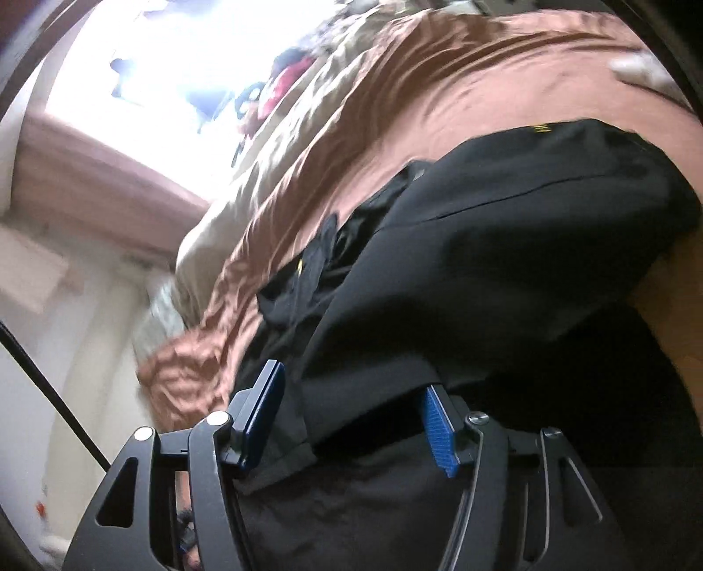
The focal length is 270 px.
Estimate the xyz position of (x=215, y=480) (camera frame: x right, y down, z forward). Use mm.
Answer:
(-34, 48, 51)

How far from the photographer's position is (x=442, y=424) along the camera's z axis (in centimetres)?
8.1

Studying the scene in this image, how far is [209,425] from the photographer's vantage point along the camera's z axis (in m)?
0.072

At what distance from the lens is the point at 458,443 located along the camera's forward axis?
7.1cm

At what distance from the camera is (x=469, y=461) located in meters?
0.063

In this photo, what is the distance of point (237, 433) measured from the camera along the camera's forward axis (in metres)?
0.074

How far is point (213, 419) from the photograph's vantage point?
0.075m

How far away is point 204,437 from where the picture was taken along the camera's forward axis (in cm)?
6.6

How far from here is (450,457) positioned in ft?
0.228

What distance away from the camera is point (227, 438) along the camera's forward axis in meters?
0.072

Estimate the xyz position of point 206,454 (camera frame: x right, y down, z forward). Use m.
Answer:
(-0.040, 0.046, 0.060)
